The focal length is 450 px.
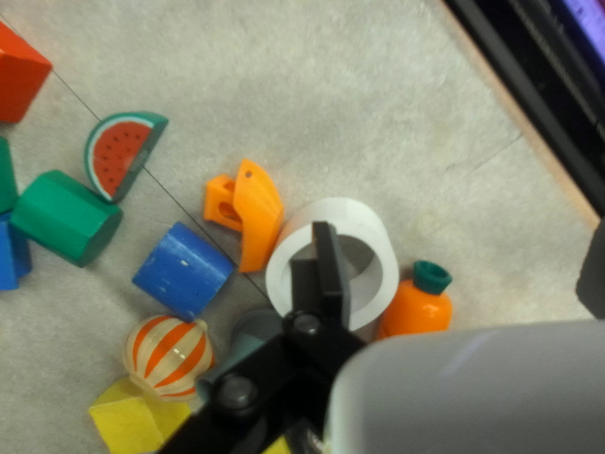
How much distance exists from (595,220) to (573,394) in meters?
0.208

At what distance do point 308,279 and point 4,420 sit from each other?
0.308m

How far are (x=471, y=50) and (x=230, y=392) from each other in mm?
200

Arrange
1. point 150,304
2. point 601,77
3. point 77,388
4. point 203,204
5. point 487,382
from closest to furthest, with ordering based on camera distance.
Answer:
point 487,382
point 601,77
point 203,204
point 150,304
point 77,388

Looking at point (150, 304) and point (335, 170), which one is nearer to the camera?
point (335, 170)

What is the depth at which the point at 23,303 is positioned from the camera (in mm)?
284

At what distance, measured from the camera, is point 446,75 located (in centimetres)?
22.5

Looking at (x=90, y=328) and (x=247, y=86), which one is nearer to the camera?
(x=247, y=86)

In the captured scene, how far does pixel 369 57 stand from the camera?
0.739ft

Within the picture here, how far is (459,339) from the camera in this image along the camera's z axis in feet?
0.264

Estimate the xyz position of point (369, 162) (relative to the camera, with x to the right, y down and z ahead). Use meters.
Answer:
(0.035, -0.034, 0.241)

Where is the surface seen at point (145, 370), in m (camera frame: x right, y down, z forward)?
(-0.083, 0.075, 0.236)

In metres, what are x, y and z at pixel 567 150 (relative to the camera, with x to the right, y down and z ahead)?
(0.135, -0.039, 0.232)

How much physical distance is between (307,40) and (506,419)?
0.200 meters

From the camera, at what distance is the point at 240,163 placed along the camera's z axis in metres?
0.246

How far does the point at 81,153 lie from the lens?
0.251 meters

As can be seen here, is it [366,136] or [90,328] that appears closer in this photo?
[366,136]

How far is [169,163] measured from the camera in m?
0.249

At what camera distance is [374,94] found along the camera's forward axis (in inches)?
9.07

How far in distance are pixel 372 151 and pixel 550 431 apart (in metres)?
0.188

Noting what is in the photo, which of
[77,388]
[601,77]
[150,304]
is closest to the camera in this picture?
[601,77]

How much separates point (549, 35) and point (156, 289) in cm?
22.8

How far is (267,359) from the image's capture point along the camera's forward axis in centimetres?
10.3
